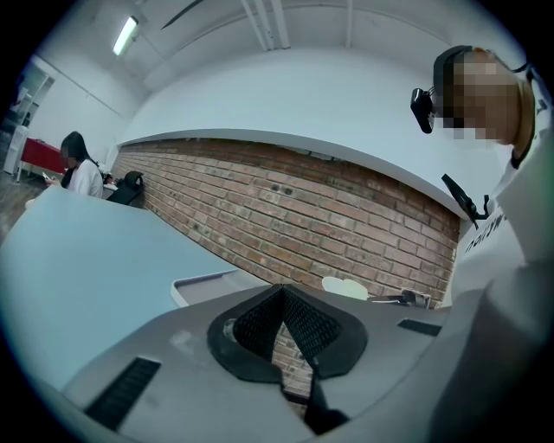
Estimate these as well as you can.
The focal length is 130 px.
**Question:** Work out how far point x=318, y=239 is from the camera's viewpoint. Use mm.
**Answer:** 578 mm

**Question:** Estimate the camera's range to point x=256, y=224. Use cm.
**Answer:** 64.8 cm

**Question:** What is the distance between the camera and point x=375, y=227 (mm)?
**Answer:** 532 mm

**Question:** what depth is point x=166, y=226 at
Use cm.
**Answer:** 71.3 cm

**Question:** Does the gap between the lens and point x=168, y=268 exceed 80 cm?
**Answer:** no

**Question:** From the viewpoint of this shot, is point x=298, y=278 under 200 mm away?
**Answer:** no

